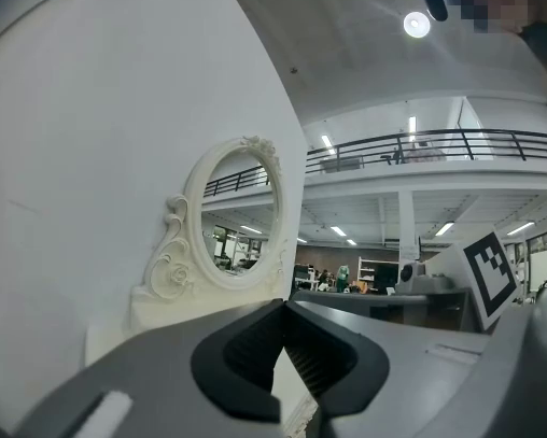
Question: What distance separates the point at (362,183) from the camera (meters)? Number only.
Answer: 2.82

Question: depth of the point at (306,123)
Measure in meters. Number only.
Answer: 4.89

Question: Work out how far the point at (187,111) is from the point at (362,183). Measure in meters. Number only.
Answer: 3.07

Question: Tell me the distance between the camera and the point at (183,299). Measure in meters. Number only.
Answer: 0.46

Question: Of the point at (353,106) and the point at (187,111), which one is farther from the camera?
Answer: point at (353,106)

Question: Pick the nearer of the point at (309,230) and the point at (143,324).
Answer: point at (143,324)

